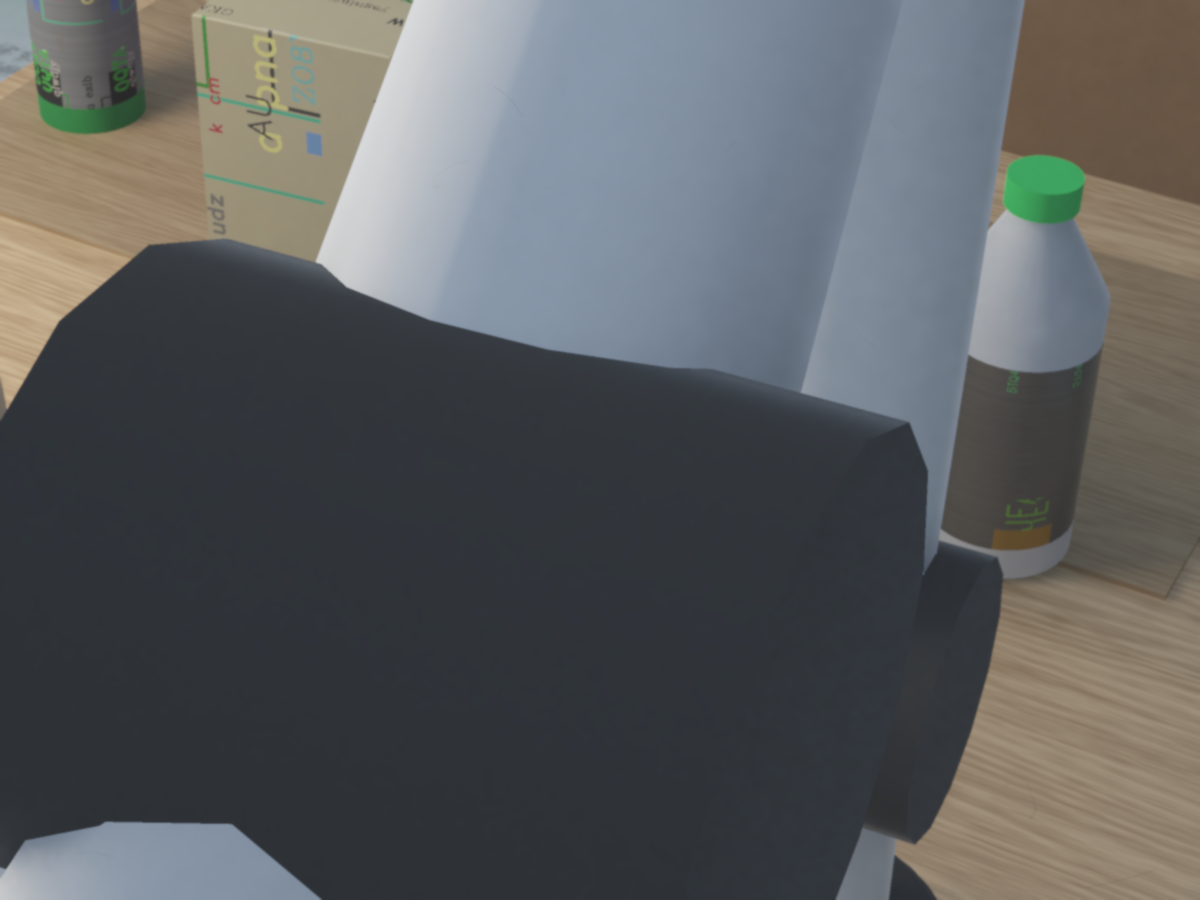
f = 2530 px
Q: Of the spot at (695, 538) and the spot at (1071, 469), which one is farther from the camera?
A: spot at (1071, 469)
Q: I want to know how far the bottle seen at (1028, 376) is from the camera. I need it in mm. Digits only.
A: 993
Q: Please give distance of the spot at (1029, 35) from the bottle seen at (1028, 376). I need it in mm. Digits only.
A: 737
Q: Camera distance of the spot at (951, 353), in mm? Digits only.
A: 697
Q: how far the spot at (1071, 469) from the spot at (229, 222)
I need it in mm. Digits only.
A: 358
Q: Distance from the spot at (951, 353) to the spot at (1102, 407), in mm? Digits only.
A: 478
